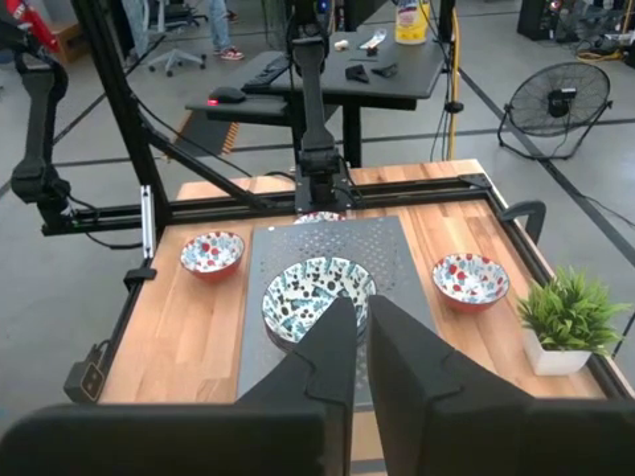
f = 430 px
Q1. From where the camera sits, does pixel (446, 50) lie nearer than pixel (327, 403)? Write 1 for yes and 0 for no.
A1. 0

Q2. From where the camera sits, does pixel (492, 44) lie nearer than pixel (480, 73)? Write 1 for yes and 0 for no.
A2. 0

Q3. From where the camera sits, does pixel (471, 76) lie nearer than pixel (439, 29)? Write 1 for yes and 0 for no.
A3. 0

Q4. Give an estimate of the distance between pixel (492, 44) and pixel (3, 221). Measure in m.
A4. Around 4.80 m.

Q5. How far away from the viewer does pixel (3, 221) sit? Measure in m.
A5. Around 2.57 m.

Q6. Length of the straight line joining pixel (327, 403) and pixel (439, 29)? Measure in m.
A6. Around 1.59 m.

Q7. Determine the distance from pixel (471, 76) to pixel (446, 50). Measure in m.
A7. Around 2.92 m.

